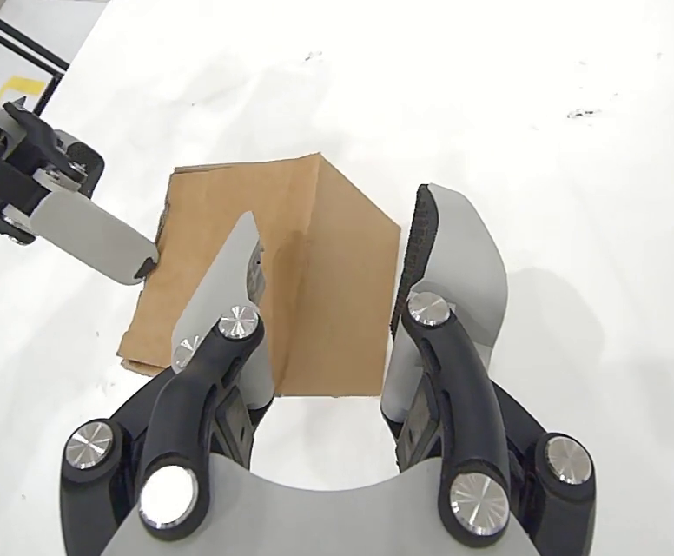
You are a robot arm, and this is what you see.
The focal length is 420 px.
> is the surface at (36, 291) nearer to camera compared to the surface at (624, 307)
no
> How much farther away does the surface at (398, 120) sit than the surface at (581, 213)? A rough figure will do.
6 cm
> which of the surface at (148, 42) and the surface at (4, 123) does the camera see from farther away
the surface at (148, 42)
